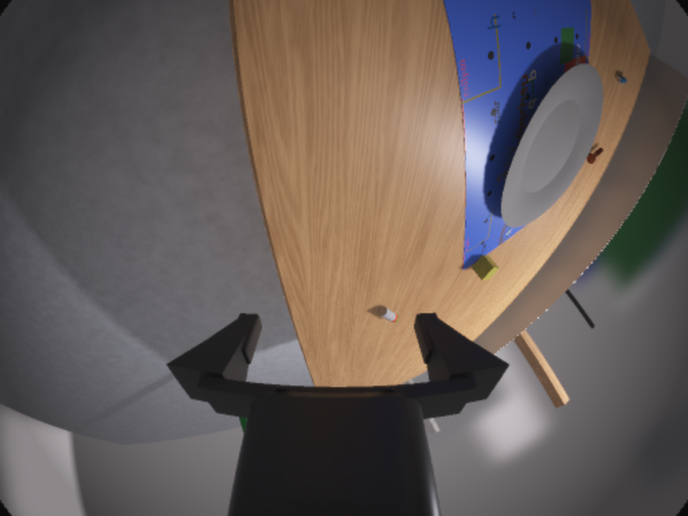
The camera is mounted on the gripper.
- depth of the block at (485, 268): 14 inches.
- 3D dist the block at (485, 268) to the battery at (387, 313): 7 inches.
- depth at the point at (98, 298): 31 inches.
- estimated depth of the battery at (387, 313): 14 inches.
